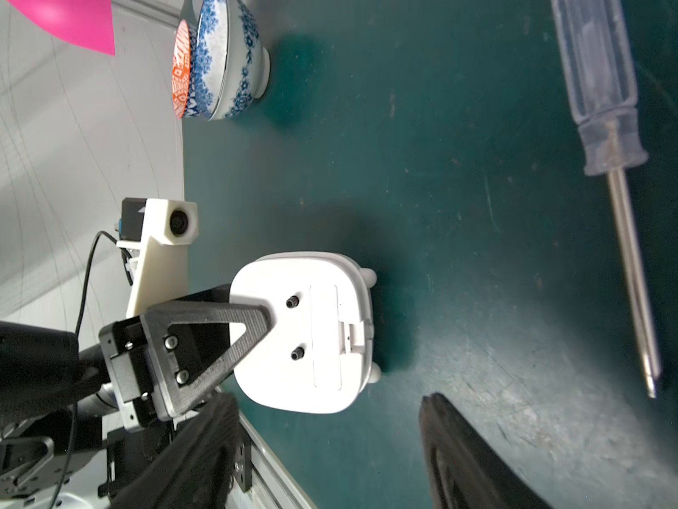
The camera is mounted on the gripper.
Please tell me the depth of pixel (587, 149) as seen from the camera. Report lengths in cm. 11.9
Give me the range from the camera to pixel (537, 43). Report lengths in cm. 13.0
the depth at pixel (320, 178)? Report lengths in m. 0.240
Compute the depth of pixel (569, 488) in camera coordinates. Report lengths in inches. 4.9
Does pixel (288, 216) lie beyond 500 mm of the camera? Nope.
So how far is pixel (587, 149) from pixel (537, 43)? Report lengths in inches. 2.0
